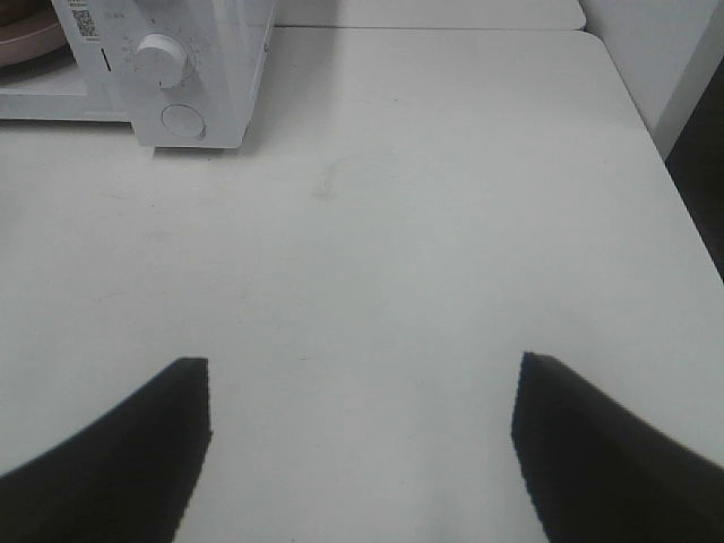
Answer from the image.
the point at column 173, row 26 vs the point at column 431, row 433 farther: the point at column 173, row 26
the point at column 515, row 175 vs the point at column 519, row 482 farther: the point at column 515, row 175
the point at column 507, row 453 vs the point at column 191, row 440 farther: the point at column 507, row 453
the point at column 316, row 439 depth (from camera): 0.361 metres
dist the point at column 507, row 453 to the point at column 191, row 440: 0.293 metres
